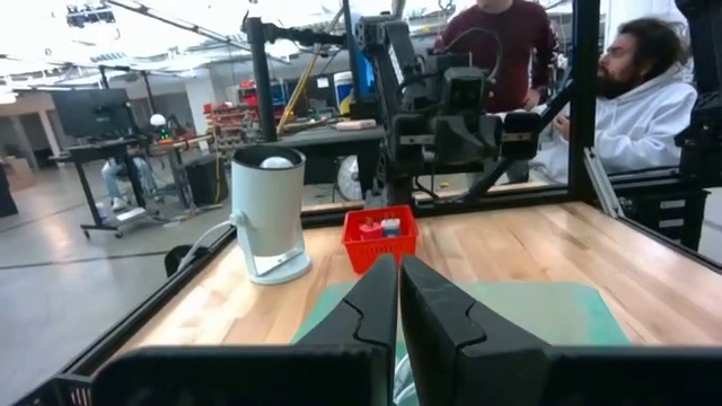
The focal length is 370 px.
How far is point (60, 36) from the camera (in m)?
3.381
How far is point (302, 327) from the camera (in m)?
0.354
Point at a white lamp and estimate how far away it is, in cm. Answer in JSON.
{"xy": [267, 215], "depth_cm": 46.6}
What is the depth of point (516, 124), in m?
0.471
